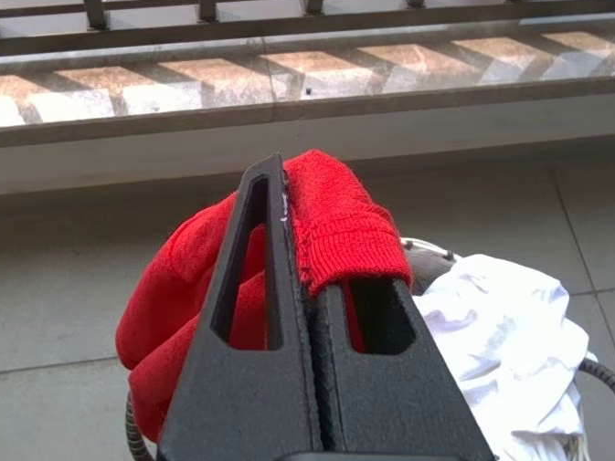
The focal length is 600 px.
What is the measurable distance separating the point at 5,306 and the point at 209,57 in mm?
459

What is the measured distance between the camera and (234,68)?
30.75 inches

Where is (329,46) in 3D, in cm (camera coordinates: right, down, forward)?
(2.9, -25.4, 81.2)

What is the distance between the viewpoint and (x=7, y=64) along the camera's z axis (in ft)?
2.347

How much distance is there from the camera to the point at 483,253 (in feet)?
3.326

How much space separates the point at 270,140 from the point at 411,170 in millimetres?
289

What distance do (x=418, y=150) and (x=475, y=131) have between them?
91 mm

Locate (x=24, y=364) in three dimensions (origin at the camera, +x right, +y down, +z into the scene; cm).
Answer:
(-39.0, 18.6, 78.6)

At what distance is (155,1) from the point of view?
69.9 centimetres

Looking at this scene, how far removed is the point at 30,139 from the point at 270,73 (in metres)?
0.329

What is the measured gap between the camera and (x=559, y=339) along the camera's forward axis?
1.910 ft

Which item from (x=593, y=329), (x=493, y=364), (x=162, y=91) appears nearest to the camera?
(x=493, y=364)

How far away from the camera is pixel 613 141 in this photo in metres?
1.096

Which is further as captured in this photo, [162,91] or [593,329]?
[593,329]

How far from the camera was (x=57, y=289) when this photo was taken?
836 mm

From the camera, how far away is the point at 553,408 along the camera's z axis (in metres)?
0.558

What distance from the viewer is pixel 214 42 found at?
30.07 inches

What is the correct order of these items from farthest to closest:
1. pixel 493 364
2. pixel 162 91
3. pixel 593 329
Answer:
pixel 593 329 → pixel 162 91 → pixel 493 364

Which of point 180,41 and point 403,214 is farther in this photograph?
point 403,214

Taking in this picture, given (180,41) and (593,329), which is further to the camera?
(593,329)

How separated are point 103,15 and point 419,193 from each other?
60.4cm

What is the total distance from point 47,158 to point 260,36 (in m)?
0.335

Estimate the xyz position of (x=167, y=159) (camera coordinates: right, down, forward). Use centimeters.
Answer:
(-20.5, -10.4, 84.6)
